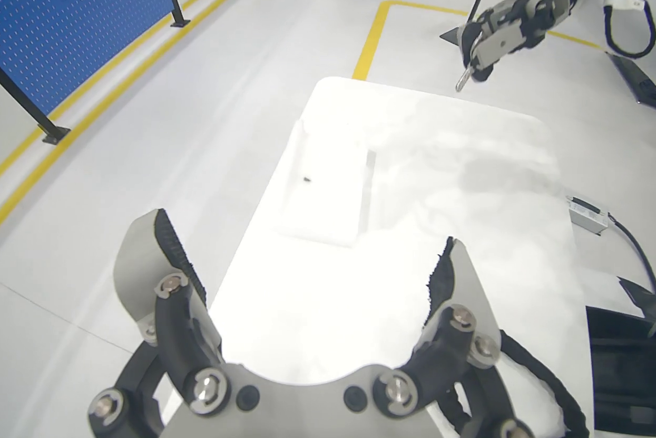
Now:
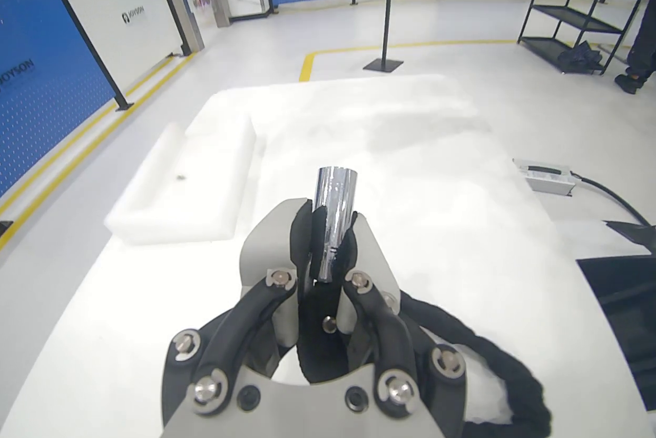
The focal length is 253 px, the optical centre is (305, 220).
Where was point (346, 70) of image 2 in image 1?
[423, 34]
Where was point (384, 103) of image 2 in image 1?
[479, 138]
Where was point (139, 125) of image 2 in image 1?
[198, 49]
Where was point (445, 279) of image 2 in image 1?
[497, 314]
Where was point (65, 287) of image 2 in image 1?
[129, 206]
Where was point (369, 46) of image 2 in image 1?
[451, 8]
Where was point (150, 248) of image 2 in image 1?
[285, 235]
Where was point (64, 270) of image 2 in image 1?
[127, 190]
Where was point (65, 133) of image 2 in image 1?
[123, 45]
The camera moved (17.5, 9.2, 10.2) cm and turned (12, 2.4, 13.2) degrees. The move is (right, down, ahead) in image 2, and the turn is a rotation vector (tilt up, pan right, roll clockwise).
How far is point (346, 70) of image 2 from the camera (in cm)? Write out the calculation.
In image 1: (423, 34)
Lens distortion: too large to triangulate
Depth by eye ≈ 228.1 cm
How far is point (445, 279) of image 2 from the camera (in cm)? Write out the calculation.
In image 1: (497, 314)
Lens distortion: too large to triangulate
Depth by eye ≈ 26.5 cm
